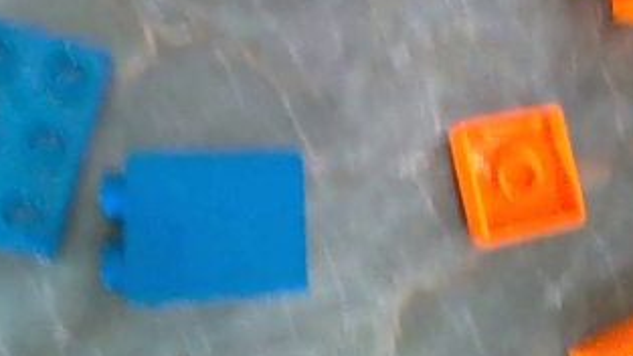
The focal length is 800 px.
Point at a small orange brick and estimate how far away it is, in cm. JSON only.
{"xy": [512, 156], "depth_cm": 21.7}
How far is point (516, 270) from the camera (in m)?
0.225
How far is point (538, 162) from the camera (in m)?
0.219
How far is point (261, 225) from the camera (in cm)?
17.3
